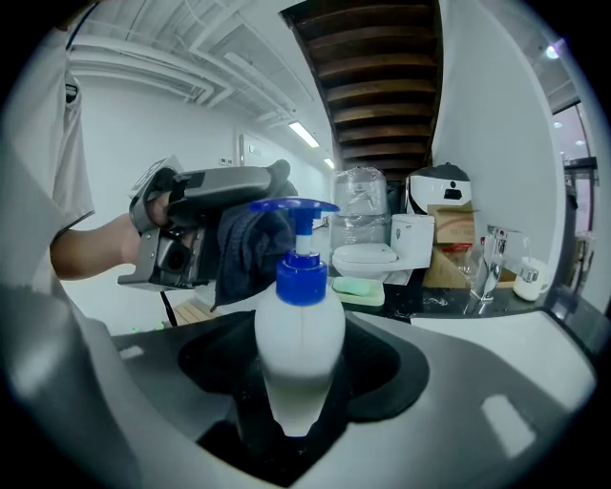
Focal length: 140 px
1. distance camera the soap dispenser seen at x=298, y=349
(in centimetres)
about 6.2 cm
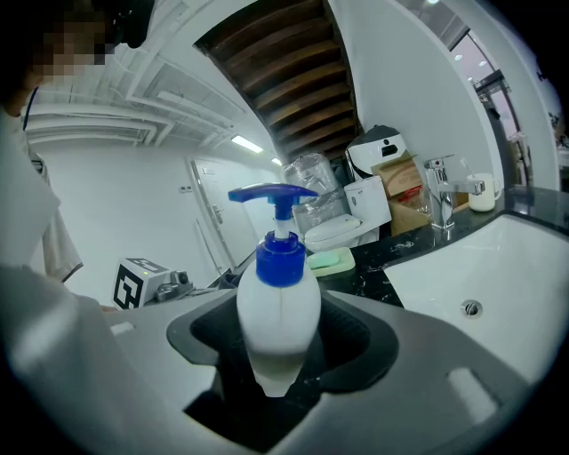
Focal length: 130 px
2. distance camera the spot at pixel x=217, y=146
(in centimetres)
about 223.8 cm
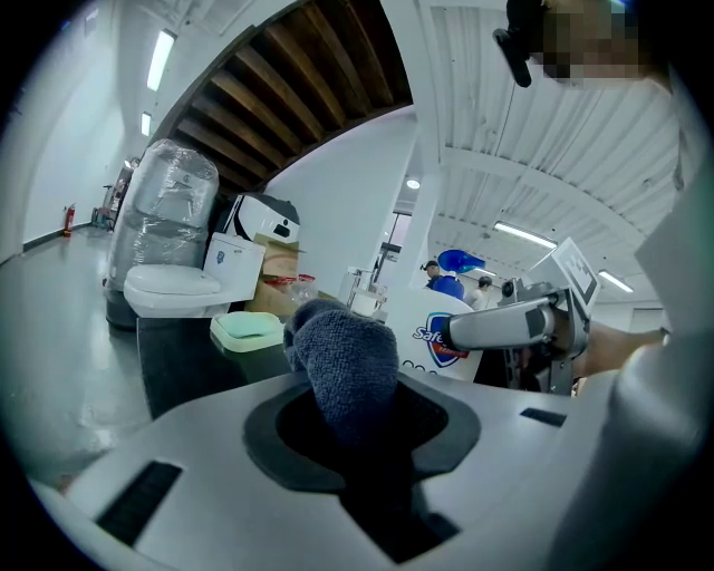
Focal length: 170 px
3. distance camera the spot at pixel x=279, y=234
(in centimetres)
about 122.2 cm
